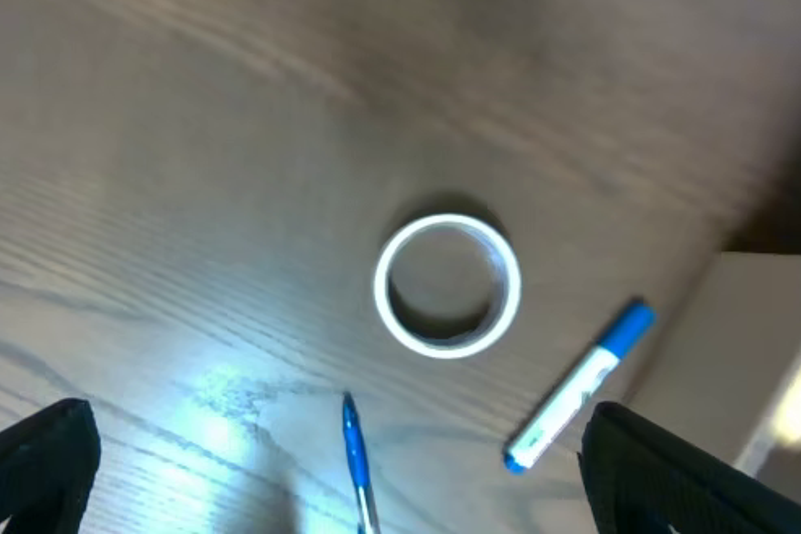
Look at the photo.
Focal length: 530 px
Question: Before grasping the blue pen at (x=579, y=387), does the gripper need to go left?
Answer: No.

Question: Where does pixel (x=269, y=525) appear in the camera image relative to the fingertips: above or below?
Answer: Below.

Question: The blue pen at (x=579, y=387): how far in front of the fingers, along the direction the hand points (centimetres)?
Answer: 19.9cm.

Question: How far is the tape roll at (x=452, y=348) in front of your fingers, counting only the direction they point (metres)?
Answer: 0.203m.

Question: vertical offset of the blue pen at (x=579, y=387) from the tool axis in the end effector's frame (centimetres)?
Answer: Down by 16.6cm.

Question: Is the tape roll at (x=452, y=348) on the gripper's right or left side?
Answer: Right.

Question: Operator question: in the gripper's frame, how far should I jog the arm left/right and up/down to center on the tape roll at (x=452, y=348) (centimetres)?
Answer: Right by 7.5cm, then down by 13.7cm.

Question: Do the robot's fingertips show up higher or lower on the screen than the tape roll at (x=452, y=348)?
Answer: Lower.

